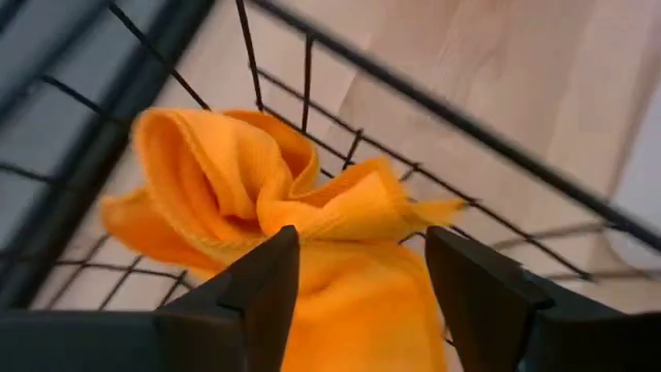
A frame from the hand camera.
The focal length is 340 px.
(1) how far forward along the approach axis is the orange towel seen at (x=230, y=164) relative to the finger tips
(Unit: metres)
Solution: 0.021 metres
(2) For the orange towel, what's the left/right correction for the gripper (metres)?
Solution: left: 0.047 metres
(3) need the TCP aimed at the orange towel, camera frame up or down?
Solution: up
